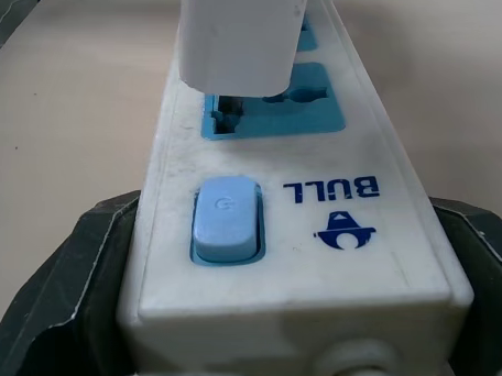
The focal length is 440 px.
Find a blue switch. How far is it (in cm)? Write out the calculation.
Pixel: (228, 223)
Edges: (193, 220), (261, 220)
Size in pixels = 261 − 193 = 68 px
True size ≈ 1.1 cm
Depth = focal length × true size ÷ size in pixels = 440 × 1.1 ÷ 68 = 7.1 cm
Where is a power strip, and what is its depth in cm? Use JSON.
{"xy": [357, 285], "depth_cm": 6.3}
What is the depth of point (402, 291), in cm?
6.2
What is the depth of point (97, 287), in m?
0.061
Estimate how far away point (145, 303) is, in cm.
6.2
